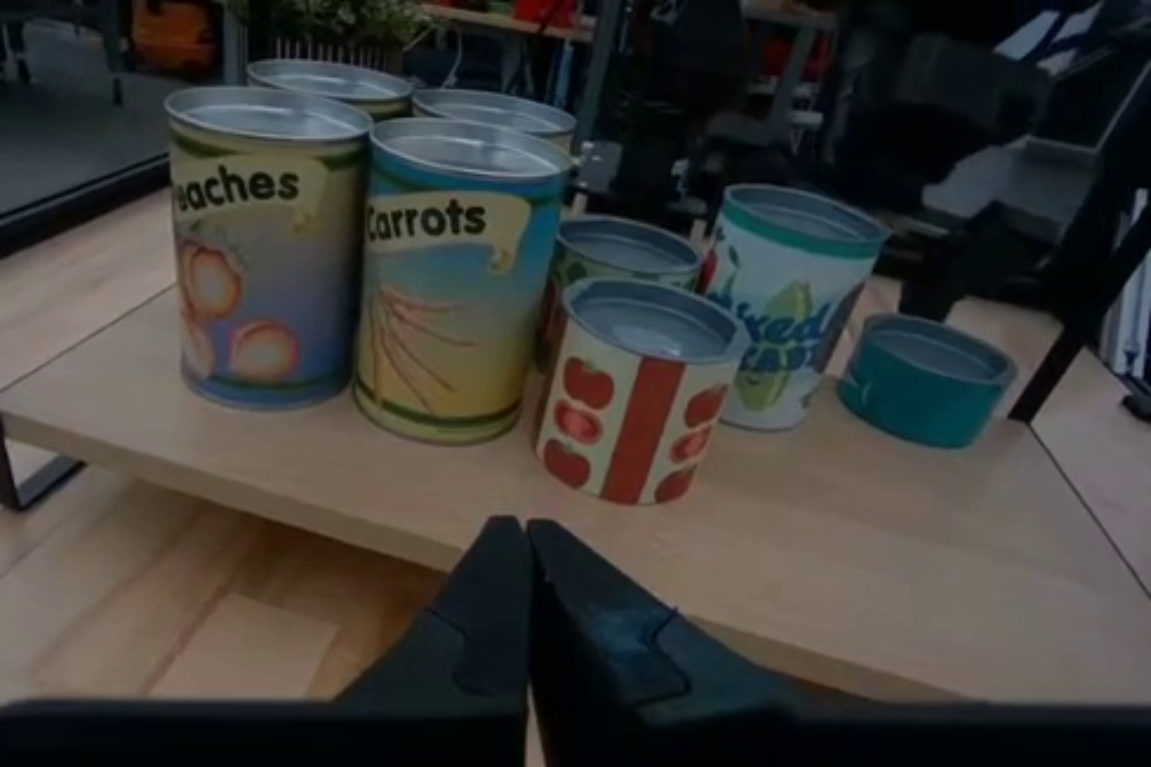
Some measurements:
Operator: How wide must the gripper open to fit around one of the cans? Tell me briefly.
Robot: 0.061 m wide.
Operator: Along the viewing direction, how far away is the cans? Tell me briefly.
Robot: Around 0.246 m.
Operator: How long is it, one of the cans? Tell me briefly.
Robot: Looks like 0.118 m.
